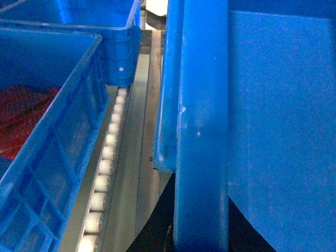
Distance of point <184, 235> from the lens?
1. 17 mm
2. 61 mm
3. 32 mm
2
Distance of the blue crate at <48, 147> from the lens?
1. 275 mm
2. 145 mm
1
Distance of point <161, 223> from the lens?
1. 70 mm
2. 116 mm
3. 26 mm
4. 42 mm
1
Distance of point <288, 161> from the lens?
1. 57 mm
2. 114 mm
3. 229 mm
3
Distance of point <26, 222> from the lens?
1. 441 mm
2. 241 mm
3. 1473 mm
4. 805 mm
2
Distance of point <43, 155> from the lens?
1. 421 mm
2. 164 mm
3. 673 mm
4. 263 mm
4
